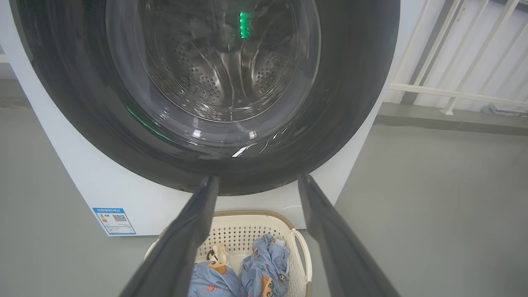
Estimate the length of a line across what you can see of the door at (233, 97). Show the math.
True size ≈ 46.3 cm
Opposite edges: (50, 97), (377, 97)
Apparent size = 377 - 50 = 327 px
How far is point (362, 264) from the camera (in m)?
0.062
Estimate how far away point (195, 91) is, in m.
0.374
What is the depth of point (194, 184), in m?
0.372
